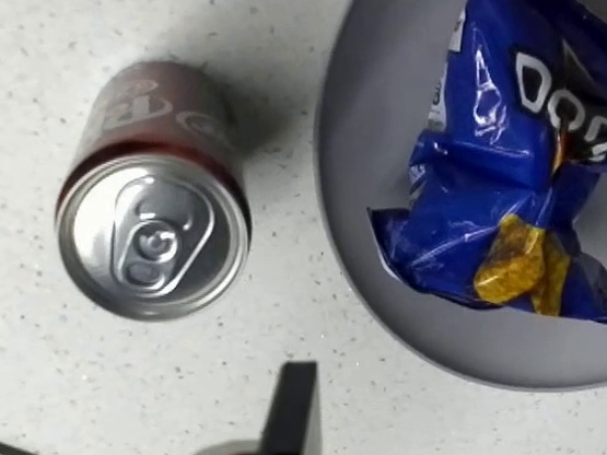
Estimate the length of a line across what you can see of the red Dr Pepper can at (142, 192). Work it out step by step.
True size ≈ 5.1 cm
Endpoints: (57, 206), (239, 177)
Apparent size = √((239 − 57)² + (206 − 177)²) = 184 px
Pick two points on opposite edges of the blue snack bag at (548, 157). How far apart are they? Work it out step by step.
True size ≈ 11.2 cm
Endpoints: (497, 307), (596, 18)
Apparent size = √((596 − 497)² + (307 − 18)²) = 305 px
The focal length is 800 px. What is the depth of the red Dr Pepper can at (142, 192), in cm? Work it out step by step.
Distance = focal length × true size / apparent size = 800 × 5.1 / 184 = 22.2 cm
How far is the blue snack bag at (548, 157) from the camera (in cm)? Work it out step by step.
Distance = focal length × true size / apparent size = 800 × 11.2 / 305 = 29.4 cm
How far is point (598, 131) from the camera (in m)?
0.275
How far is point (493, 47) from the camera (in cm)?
28.7
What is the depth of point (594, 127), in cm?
27.5
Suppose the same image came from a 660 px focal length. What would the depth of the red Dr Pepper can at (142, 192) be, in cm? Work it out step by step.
Distance = focal length × true size / apparent size = 660 × 5.1 / 184 = 18.3 cm
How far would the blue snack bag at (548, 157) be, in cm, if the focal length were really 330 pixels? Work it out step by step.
Distance = focal length × true size / apparent size = 330 × 11.2 / 305 = 12.1 cm
